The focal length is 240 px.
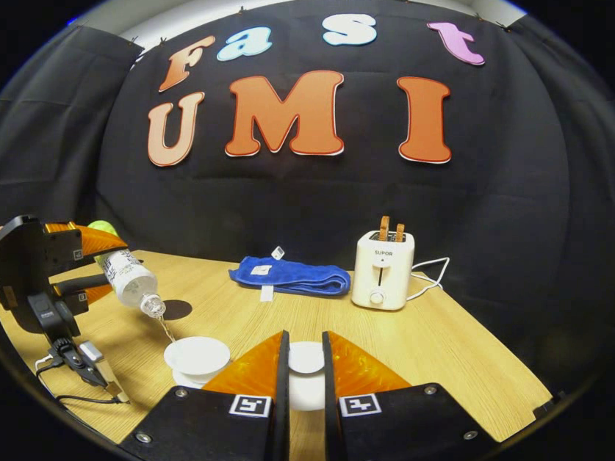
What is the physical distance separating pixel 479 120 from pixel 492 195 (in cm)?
24.3

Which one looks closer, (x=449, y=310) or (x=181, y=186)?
(x=449, y=310)

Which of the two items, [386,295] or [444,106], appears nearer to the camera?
[386,295]

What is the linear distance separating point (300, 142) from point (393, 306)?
0.502 metres

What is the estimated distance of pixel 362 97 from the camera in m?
0.516

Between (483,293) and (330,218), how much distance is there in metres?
0.546

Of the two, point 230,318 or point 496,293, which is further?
point 496,293

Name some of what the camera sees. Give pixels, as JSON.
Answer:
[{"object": "teacup lid", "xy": [306, 358]}]

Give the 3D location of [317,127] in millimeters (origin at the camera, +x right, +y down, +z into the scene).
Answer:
(26, -308, 562)

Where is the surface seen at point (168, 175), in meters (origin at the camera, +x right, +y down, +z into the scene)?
(-0.481, -0.218, 0.688)

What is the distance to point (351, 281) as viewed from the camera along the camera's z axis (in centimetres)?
58.9

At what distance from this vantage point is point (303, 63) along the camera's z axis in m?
0.529

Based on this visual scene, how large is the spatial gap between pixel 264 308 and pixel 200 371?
0.277m

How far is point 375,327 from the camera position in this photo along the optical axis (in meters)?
0.374

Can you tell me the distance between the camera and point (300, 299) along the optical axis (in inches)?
19.77

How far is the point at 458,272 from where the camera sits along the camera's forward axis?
1.839 ft

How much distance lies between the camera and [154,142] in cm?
67.6

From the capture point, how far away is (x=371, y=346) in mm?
319
